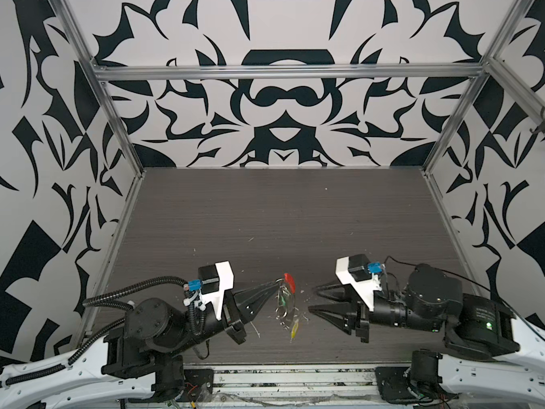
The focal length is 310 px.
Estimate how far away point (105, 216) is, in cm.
104.9
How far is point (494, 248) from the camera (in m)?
0.92
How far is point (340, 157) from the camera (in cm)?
124.2
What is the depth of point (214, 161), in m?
1.25
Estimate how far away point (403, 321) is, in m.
0.48
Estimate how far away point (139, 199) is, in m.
1.19
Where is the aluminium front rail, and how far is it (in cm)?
(257, 383), 75.9 cm
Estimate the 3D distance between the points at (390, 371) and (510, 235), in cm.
50.1
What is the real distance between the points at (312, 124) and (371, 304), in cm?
78.4
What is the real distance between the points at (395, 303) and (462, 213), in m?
0.76
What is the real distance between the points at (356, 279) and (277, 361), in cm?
45.6
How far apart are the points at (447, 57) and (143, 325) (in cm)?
107.2
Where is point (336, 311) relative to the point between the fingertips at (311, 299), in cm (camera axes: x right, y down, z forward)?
3.4, 0.2, -5.4
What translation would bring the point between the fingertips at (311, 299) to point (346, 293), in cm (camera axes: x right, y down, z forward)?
6.3, -1.3, -0.4
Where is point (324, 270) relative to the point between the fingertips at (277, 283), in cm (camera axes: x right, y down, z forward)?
7.1, -3.4, -5.0
